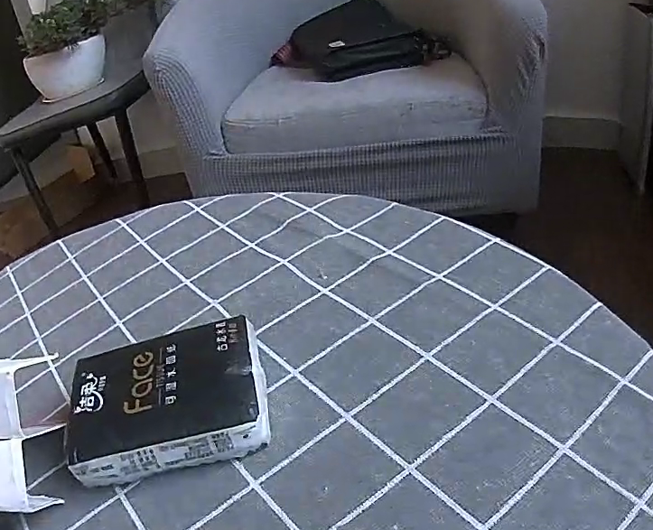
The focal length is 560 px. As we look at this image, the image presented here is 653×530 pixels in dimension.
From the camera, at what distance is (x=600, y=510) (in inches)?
5.55

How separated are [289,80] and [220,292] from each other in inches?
37.82

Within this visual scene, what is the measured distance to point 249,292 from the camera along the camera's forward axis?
0.262m

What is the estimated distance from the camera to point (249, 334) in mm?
205

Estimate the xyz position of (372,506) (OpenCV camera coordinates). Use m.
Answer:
(0.014, 0.074, 0.159)

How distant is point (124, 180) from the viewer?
5.894 ft

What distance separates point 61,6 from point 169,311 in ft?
4.133

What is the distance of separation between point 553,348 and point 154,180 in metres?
1.752

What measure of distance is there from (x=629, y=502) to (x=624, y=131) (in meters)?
1.507

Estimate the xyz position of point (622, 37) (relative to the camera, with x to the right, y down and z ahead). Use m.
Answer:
(0.802, -0.685, 1.307)

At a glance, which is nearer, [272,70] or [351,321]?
[351,321]

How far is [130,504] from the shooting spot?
0.569ft

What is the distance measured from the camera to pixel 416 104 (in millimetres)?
945

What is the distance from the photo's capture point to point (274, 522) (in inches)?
6.28

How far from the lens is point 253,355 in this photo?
19.6cm

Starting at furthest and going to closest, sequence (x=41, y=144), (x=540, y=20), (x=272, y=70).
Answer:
(x=41, y=144)
(x=272, y=70)
(x=540, y=20)

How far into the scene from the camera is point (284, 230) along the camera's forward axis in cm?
30.4

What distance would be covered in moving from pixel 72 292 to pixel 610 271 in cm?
104.3

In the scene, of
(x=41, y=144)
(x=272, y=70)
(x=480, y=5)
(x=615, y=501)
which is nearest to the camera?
(x=615, y=501)

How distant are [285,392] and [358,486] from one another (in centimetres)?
5.2

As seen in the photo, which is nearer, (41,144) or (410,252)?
(410,252)

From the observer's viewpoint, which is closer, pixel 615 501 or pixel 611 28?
pixel 615 501

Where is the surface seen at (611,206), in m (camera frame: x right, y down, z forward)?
(0.698, -0.177, 1.248)
